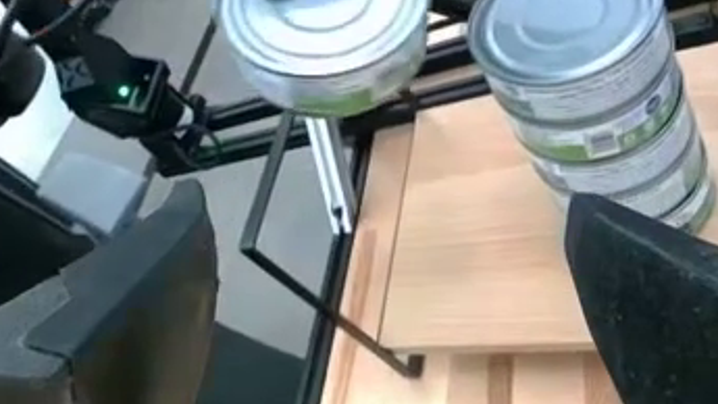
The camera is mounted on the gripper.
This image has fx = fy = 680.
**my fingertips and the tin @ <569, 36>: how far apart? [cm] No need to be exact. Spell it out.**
twenty centimetres

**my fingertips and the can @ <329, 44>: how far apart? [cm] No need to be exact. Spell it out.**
sixteen centimetres

